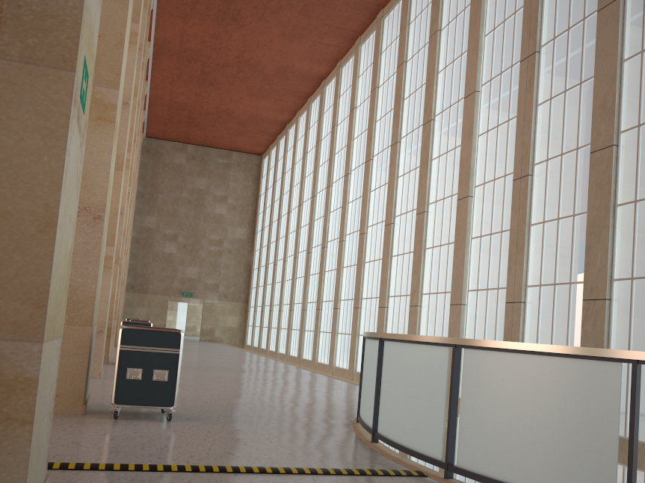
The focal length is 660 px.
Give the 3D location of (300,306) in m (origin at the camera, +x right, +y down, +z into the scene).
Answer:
(-1.36, 4.09, 41.37)

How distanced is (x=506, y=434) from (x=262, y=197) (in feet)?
173

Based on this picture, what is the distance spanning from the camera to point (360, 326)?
30.2 m

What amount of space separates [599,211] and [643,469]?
569cm

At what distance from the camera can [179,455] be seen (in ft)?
27.1

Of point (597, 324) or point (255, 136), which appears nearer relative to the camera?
point (597, 324)

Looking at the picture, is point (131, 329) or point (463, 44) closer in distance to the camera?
point (131, 329)

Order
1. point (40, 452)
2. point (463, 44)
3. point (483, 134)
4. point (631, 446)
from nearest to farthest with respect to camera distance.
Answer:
point (40, 452) → point (631, 446) → point (483, 134) → point (463, 44)

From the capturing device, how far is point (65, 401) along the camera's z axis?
35.8 ft

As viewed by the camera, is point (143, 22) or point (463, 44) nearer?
point (463, 44)

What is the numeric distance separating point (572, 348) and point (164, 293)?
53.5 m

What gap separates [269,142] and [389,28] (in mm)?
26396

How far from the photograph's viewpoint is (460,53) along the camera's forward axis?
23.7 m

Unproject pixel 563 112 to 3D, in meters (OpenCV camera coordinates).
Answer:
(6.22, -3.33, 17.15)

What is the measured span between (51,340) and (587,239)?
42.8 ft

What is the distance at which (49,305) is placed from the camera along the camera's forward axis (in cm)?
502

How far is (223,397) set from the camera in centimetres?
1523

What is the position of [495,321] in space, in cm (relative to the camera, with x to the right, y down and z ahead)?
(503, 233, 1909)

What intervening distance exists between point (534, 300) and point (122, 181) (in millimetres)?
11549

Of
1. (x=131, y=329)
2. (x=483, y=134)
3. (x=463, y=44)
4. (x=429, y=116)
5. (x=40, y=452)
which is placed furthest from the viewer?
(x=429, y=116)

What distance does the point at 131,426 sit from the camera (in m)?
10.2

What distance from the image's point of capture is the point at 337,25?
113ft

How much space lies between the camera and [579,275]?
1569 centimetres
